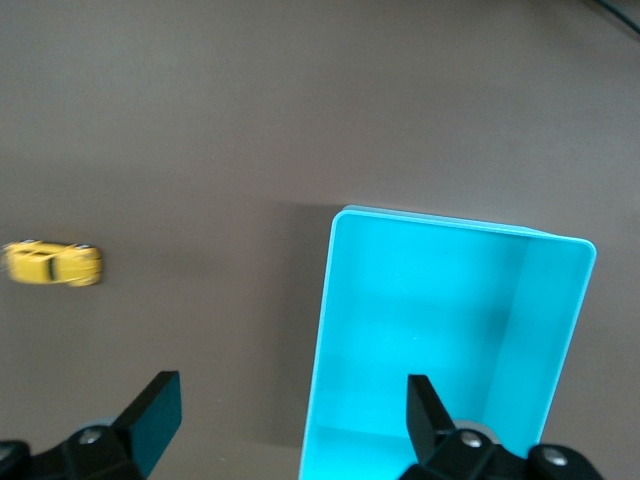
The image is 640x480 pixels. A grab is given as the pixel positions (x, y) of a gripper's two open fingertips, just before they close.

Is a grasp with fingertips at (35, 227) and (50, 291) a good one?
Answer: Yes

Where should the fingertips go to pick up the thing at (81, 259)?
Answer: [[52, 236], [55, 285]]

